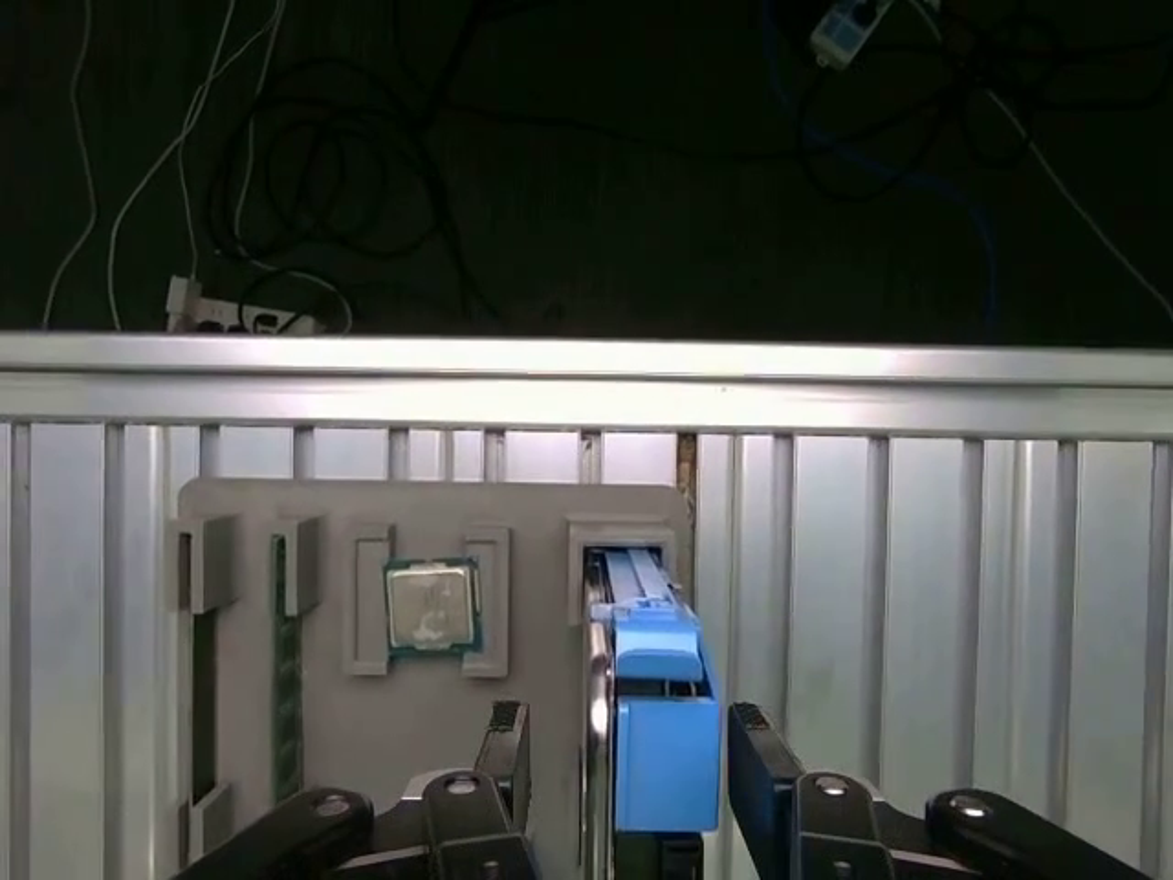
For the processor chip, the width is 1.4 inches.
